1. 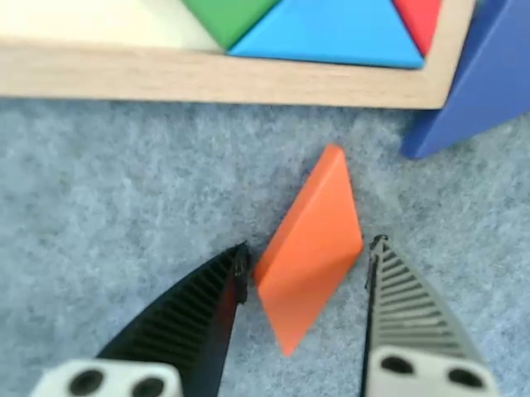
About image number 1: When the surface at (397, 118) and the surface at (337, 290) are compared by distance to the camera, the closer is the surface at (397, 118).
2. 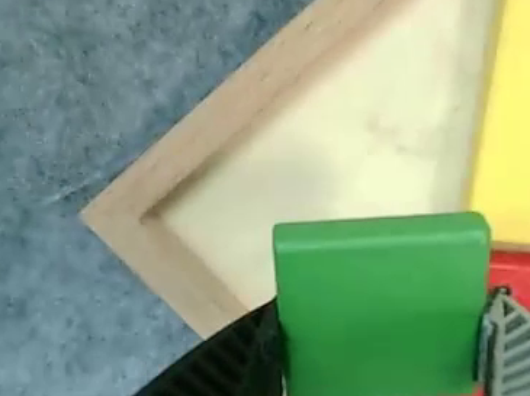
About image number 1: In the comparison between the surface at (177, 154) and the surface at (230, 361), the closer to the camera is the surface at (177, 154).
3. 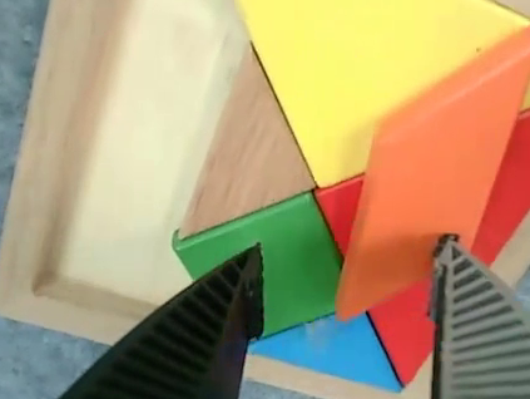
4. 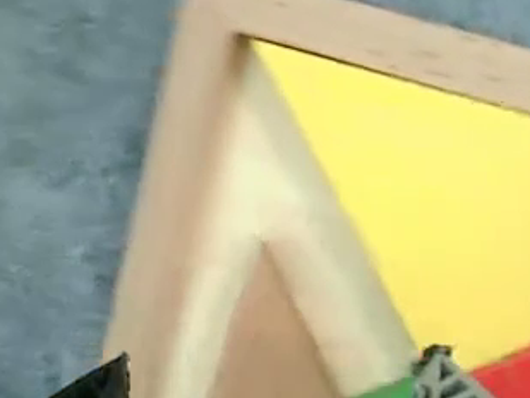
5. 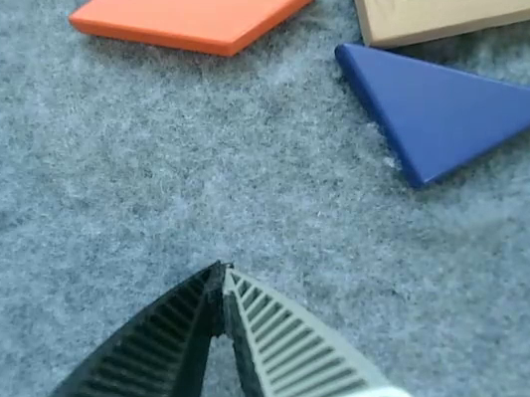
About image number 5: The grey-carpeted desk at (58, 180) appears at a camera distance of 13 centimeters.
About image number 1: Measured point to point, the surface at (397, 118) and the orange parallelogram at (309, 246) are 4 centimeters apart.
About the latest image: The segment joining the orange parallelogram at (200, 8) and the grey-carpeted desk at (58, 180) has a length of 7 centimeters.
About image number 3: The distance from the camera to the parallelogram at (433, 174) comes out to 12 centimeters.
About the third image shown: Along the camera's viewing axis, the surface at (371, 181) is 12 centimeters out.
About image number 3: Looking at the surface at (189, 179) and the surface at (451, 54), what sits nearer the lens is the surface at (451, 54).
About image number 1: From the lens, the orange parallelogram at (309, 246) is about 10 centimeters away.
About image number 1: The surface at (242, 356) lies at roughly 13 centimeters from the camera.
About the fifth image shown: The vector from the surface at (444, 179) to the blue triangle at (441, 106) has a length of 2 centimeters.
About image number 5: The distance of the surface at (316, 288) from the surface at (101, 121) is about 8 centimeters.
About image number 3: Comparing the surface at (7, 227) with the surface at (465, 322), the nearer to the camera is the surface at (465, 322).
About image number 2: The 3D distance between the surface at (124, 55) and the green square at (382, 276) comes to 7 centimeters.
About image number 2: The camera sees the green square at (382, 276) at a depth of 11 centimeters.
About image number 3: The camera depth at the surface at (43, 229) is 14 centimeters.
